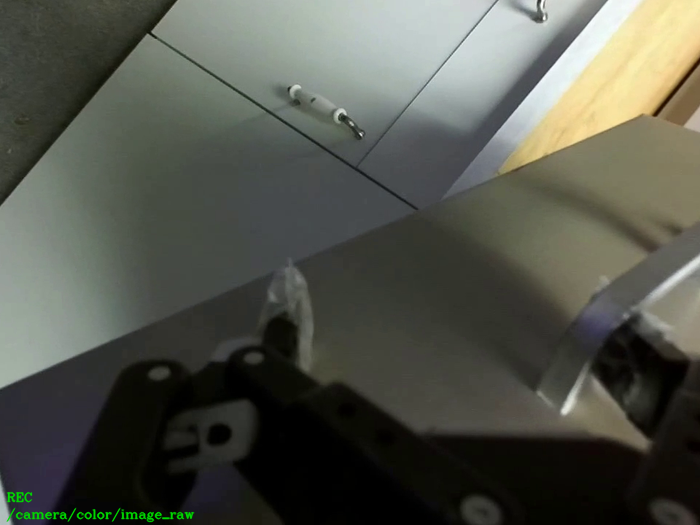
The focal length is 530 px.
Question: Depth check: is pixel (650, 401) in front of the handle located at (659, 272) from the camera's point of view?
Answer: Yep.

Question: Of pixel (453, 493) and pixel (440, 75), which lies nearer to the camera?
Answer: Pixel (453, 493).

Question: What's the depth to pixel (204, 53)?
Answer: 73.6 centimetres.

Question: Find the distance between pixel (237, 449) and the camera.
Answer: 11.4 centimetres.

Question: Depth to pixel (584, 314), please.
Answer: 15.3 centimetres.

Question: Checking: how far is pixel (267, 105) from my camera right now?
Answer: 64.8 centimetres.

